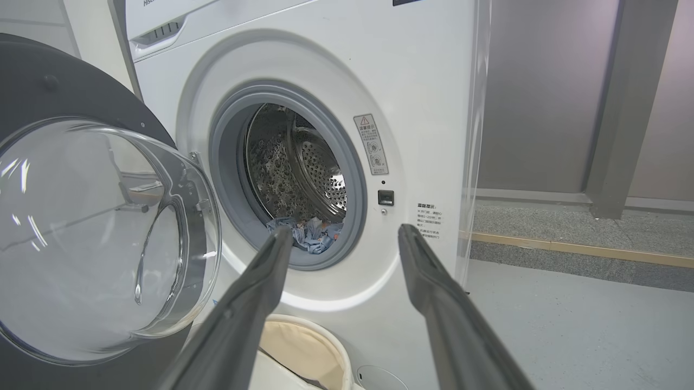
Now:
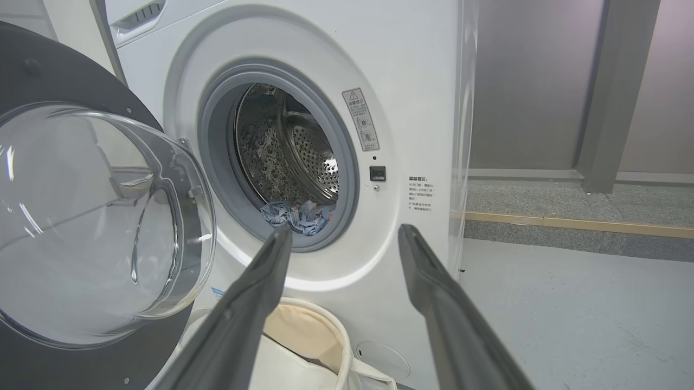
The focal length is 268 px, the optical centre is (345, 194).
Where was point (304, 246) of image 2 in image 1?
[308, 264]
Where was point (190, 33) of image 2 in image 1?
[207, 52]
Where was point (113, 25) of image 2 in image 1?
[132, 40]
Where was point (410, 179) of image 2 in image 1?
[418, 205]
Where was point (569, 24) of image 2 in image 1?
[579, 49]
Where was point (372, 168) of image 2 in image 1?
[380, 192]
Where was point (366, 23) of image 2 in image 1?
[380, 52]
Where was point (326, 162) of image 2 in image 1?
[333, 178]
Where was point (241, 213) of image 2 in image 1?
[246, 228]
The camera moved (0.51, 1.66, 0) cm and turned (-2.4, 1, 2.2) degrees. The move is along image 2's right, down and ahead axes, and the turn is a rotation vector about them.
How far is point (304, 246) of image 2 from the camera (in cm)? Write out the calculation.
Match in image 1: (308, 264)
Lens distortion: small
Without the rotation = (308, 264) rotated by (2.4, -1, -2.2) degrees = (306, 254)
Disparity in y = 254 − 246 = 8 px, too small to triangulate
Depth ≈ 51.2 cm
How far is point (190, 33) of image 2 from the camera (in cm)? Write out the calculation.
Match in image 1: (207, 52)
Lens distortion: small
Without the rotation = (207, 52) rotated by (2.4, -1, -2.2) degrees = (192, 42)
Disparity in y = 42 − 33 = 9 px, too small to triangulate
Depth ≈ 40.4 cm
